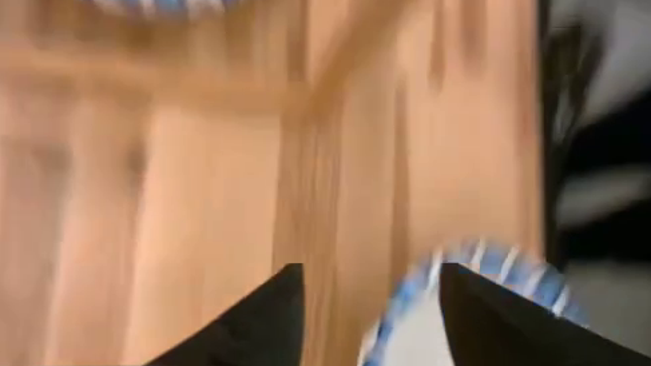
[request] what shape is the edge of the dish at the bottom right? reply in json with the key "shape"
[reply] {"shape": "round"}
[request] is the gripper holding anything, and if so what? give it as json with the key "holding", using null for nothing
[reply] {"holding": null}
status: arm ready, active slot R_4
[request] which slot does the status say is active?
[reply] slot R_4
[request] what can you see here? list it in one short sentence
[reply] there's a wooden surface, two blue and white rimmed dishes (one only just in view), two dark gripper fingers and some blurry dark and grey stuff on the right.
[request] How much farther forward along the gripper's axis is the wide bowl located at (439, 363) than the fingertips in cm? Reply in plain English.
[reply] The gripper's remaining advance to be level with the wide bowl located at (439, 363) is 14.7 cm.
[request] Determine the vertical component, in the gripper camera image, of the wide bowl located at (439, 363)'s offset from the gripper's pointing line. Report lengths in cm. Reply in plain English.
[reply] Measured in the wrist cam image, the wide bowl located at (439, 363)'s vertical distance from the end effector's aim line is 14.7 cm down.
